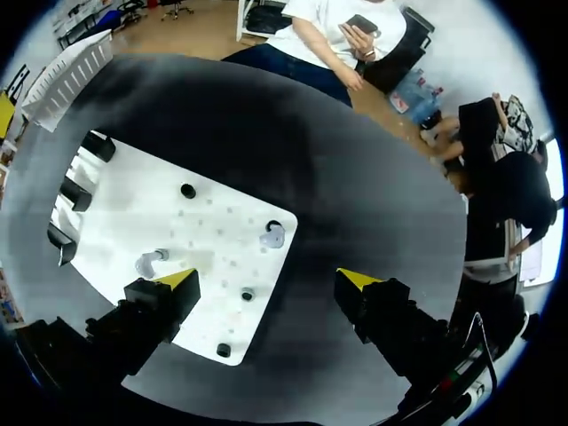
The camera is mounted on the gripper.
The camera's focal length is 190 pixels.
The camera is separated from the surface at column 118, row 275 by 12.6 cm.
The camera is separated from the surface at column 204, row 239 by 15.1 cm.
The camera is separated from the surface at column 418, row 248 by 19.6 cm.
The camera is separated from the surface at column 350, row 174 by 19.9 cm.
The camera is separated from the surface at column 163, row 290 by 6.4 cm.
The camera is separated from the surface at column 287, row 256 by 16.6 cm.
